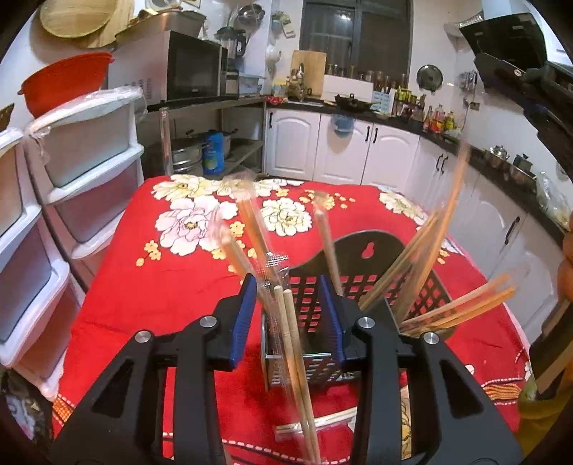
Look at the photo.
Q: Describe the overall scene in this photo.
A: A black gripper reaches over a table with a red floral cloth, where wooden sticks stand in and lie around a black holder. Behind it is a kitchen with white cabinets, a dark countertop and a window. Stacked plastic drawers and a microwave on a rack are on the left.
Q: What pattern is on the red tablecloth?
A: It has a floral pattern with pale and yellow flowers.
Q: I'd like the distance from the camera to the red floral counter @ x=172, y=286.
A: around 0.29 m
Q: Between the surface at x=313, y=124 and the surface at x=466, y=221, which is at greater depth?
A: the surface at x=313, y=124
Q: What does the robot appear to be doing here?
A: It seems to be handling wooden utensils or chopsticks at a black holder on the table.
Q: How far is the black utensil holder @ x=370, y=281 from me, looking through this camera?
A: around 0.20 m
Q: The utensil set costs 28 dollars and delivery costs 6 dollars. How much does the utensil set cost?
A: 28 dollars
